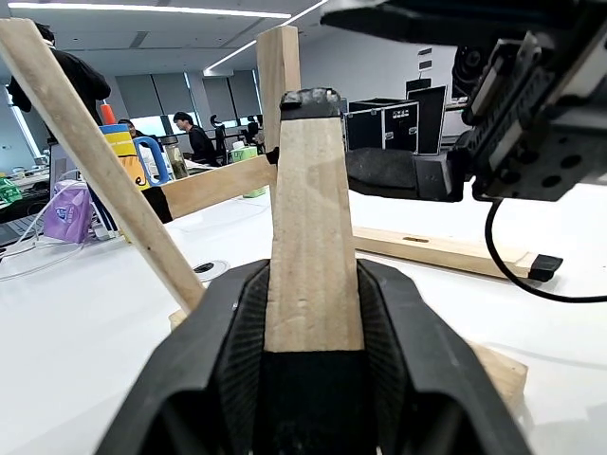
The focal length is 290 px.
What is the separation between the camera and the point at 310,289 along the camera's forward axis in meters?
0.080

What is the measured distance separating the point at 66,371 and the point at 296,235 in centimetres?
28.2

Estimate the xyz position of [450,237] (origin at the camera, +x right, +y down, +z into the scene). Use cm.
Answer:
(18.1, -1.3, 37.1)

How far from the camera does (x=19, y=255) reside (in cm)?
59.7

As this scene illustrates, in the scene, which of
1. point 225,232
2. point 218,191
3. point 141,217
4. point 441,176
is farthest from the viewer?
point 225,232

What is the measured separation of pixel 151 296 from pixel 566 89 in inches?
15.31

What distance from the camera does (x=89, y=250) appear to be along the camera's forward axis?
552 mm

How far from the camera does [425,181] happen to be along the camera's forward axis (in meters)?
0.137

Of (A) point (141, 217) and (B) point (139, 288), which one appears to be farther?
(B) point (139, 288)

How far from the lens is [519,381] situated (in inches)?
6.14

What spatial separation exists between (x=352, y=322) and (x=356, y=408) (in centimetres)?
1.9

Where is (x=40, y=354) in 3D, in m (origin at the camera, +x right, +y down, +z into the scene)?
(-0.260, 0.103, 0.276)

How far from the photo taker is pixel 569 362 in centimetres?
18.2

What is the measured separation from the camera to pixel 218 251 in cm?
44.6

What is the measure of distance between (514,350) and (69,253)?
0.699 meters

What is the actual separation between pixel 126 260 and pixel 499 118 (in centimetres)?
52.3

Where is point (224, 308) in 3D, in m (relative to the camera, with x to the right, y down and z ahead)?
(-0.018, 0.013, 0.061)

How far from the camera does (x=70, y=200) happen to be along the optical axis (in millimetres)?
562

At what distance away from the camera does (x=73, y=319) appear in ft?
1.065

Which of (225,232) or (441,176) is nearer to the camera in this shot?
(441,176)

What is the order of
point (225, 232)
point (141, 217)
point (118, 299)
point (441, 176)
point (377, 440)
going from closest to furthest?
point (377, 440), point (441, 176), point (141, 217), point (118, 299), point (225, 232)

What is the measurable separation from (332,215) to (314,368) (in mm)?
46

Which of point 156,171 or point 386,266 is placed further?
point 156,171
